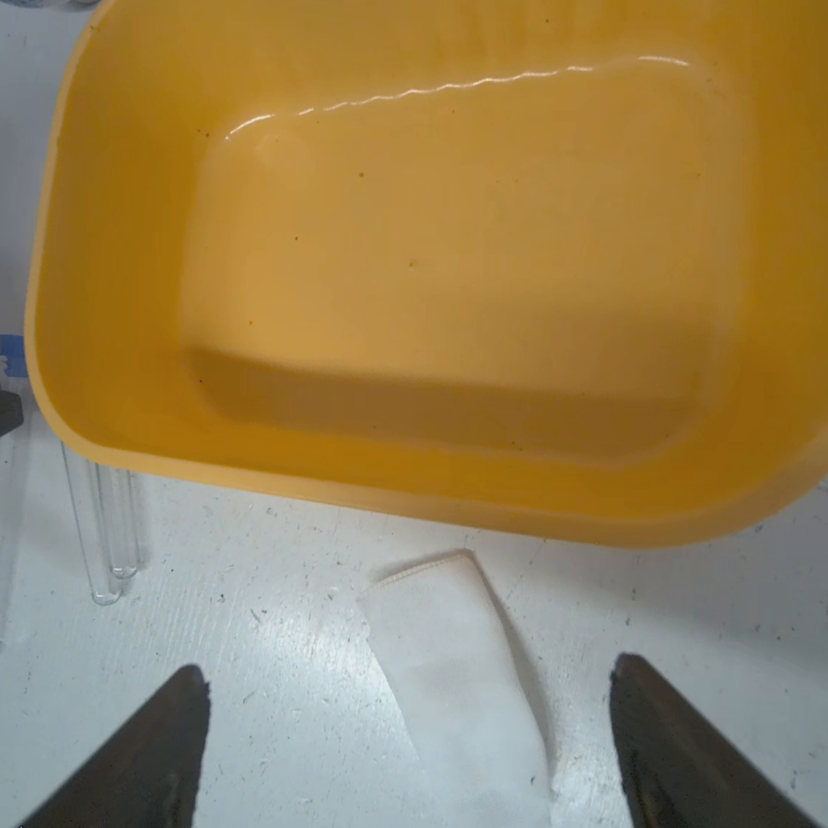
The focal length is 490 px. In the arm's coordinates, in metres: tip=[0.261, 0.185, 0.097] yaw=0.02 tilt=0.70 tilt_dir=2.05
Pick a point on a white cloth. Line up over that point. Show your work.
White cloth: at (453, 664)
Spot straight below the gripper: (460, 599)
Offset right in the image ≈ -0.003 m
Offset up in the image ≈ -0.021 m
Image right, in the arm's axes = (cos(yaw), sin(yaw)) = (cos(0.02), sin(0.02)) = (1.000, 0.020)
Image up, in the arm's axes = (-sin(yaw), cos(yaw)) = (-0.020, 1.000)
Move = offset right × image right + offset up × image up = -0.003 × (1.000, 0.020) + (-0.021) × (-0.020, 1.000) = (-0.003, -0.021) m
Goal = tip + move = (0.261, 0.185) + (-0.003, -0.021) = (0.258, 0.164) m
Length of the move = √((-0.003)² + (-0.021)²) = 0.021 m
Already lined up (within 0.02 m)? 0.021 ≥ 0.02, so no
